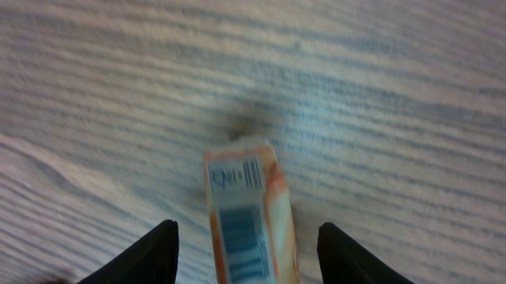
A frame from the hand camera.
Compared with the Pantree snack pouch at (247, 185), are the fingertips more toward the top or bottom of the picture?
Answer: The fingertips are nearer the bottom of the picture than the Pantree snack pouch at (247, 185).
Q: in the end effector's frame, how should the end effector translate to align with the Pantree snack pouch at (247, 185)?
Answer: Adjust 0.0 in left and 1.0 in up.
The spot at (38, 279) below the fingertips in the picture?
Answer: Yes.
